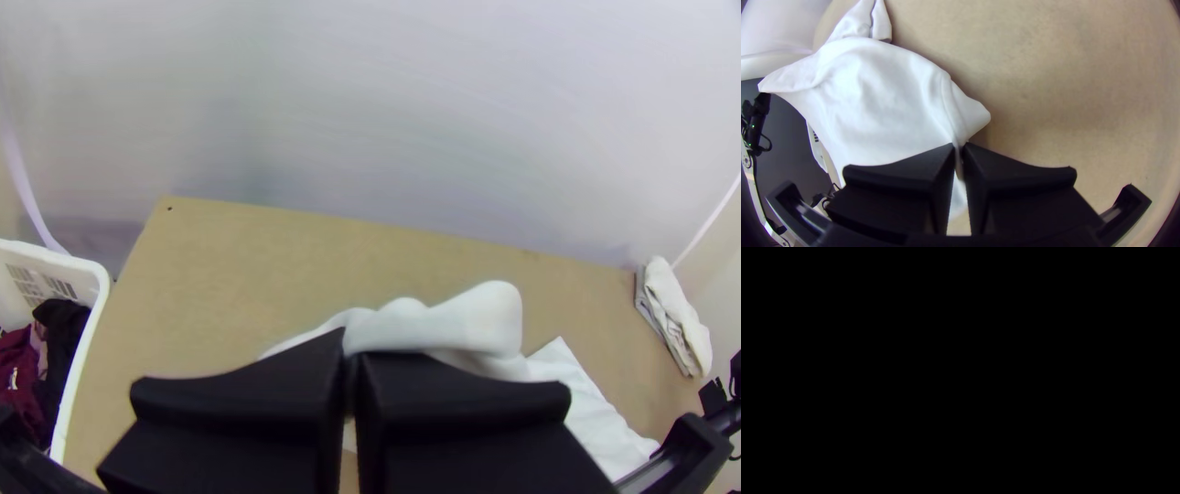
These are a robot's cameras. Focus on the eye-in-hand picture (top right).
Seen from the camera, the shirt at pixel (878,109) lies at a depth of 152 millimeters.
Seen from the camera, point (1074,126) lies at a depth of 99 millimeters.
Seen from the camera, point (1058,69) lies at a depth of 101 millimeters.
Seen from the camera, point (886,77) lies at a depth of 143 millimeters.
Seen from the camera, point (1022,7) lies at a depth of 105 millimeters.
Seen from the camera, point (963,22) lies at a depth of 129 millimeters.
